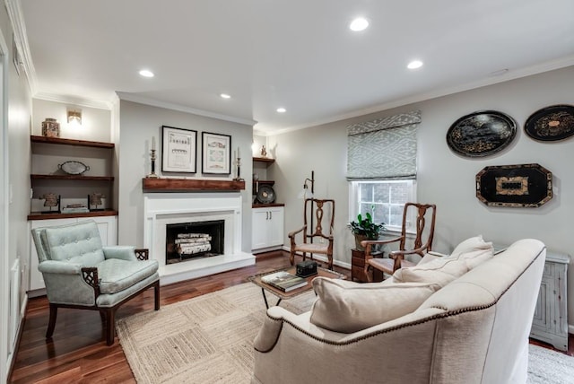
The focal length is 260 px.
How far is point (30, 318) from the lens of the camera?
2572 mm

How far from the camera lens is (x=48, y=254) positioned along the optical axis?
229 centimetres

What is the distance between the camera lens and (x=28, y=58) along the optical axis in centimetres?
245

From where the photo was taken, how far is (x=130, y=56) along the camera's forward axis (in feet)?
7.98

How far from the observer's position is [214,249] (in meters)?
4.55

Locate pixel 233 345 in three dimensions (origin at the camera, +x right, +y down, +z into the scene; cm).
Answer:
(-44, 128, 219)

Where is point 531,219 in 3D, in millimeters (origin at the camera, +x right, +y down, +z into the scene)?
(2394, 268, 2578)

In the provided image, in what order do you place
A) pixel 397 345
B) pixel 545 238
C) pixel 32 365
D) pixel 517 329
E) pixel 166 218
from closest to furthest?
1. pixel 397 345
2. pixel 517 329
3. pixel 32 365
4. pixel 545 238
5. pixel 166 218

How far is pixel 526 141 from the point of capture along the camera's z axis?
102 inches

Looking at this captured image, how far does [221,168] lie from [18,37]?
104 inches

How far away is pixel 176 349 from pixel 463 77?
3.77m

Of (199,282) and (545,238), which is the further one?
(199,282)

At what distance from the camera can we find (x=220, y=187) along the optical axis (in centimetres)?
419

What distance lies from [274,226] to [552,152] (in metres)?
4.08

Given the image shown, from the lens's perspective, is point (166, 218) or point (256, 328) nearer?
point (256, 328)

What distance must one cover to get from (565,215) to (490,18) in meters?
1.90

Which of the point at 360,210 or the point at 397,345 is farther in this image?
the point at 360,210

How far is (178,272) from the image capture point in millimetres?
3609

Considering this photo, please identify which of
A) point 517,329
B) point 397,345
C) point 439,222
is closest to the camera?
point 397,345

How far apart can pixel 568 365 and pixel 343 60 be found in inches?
119

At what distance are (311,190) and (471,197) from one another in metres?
2.45

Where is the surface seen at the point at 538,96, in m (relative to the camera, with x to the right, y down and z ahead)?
(2.42, -0.92, 2.53)

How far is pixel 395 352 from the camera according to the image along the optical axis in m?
0.83
